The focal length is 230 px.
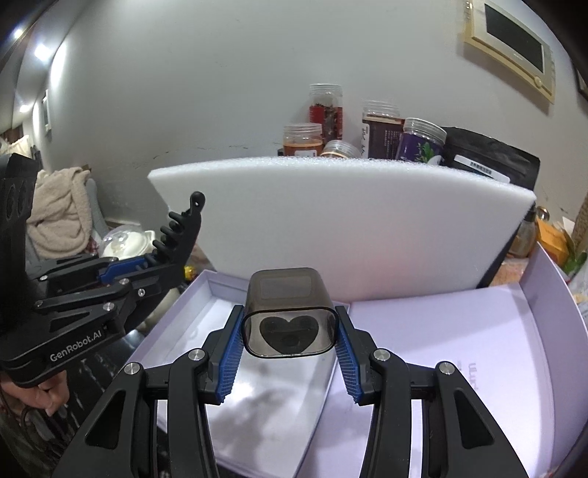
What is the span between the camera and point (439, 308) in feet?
0.65

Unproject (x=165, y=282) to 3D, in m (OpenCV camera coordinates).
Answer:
(-0.085, 0.022, 0.138)

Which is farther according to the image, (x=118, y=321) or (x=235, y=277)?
(x=235, y=277)

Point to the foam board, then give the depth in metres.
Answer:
[346, 224], 0.173 metres

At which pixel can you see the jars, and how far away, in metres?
[380, 129], 0.261 metres

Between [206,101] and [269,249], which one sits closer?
[269,249]

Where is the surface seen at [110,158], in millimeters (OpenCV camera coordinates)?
(-734, -380, 653)

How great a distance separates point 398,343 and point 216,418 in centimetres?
21.5

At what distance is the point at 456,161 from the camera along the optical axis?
0.669 feet

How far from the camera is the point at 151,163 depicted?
588 mm

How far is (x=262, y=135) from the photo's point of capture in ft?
1.41

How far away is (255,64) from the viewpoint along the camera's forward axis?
340mm

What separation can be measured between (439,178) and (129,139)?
857mm

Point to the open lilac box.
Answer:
(529, 316)

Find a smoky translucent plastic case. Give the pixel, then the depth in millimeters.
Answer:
(289, 313), 94 millimeters

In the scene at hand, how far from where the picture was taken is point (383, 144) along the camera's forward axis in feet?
0.89

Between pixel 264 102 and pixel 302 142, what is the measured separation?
0.607ft

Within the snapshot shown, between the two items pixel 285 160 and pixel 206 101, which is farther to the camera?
pixel 206 101

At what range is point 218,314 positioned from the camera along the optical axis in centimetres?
32.5

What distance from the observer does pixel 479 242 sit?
0.15 meters

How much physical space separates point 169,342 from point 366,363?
0.943 ft
